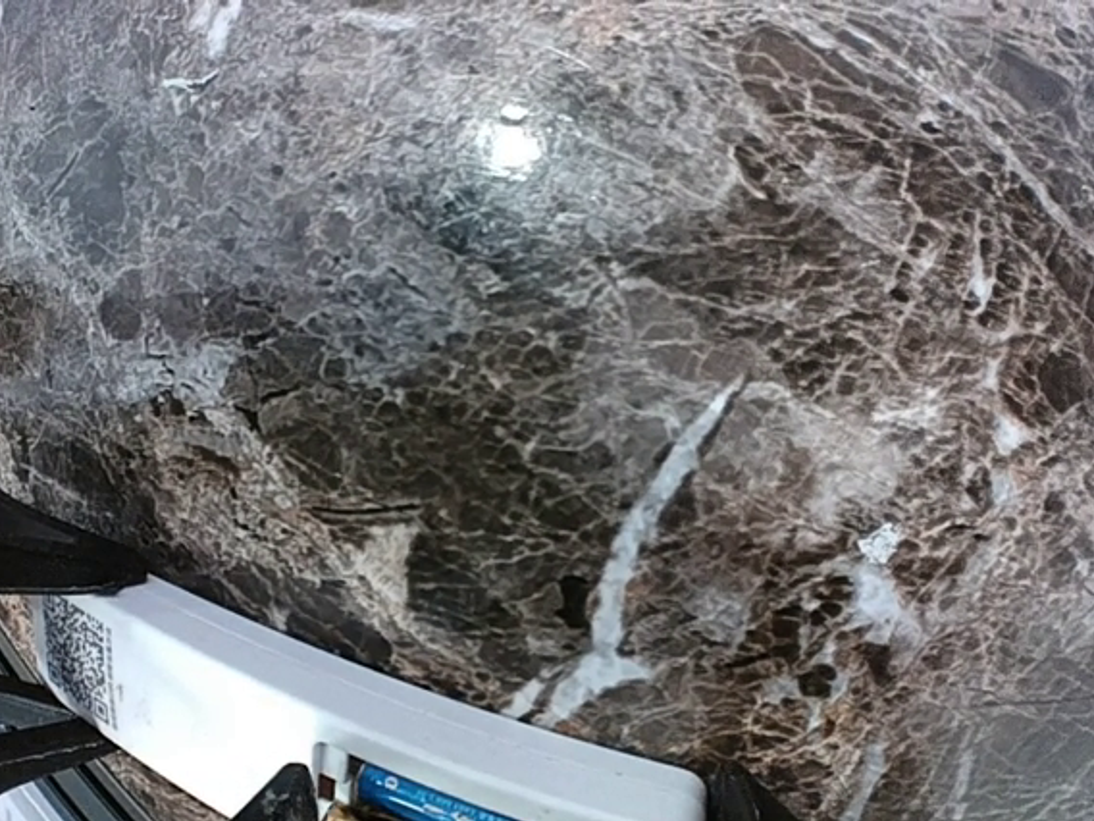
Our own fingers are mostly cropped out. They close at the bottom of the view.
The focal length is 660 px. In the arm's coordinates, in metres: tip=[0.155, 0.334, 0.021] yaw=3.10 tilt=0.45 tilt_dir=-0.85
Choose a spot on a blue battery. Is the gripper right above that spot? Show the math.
Blue battery: pixel (384, 791)
Spot straight below the gripper: (511, 798)
Offset right in the image ≈ -0.019 m
Offset up in the image ≈ 0.000 m
Image right, in the arm's axes = (cos(yaw), sin(yaw)) = (cos(3.10), sin(3.10)) = (-0.999, 0.042)
Image up, in the arm's axes = (-sin(yaw), cos(yaw)) = (-0.042, -0.999)
Move = offset right * image right + offset up * image up = -0.019 * (-0.999, 0.042) + 0.000 * (-0.042, -0.999) = (0.019, -0.001) m
New position = tip + move = (0.155, 0.334) + (0.019, -0.001) = (0.174, 0.333) m
Distance to move = sqrt(0.019^2 + (-0.001)^2) = 0.019 m
Lined up (within 0.02 m)? 0.019 < 0.02, so yes
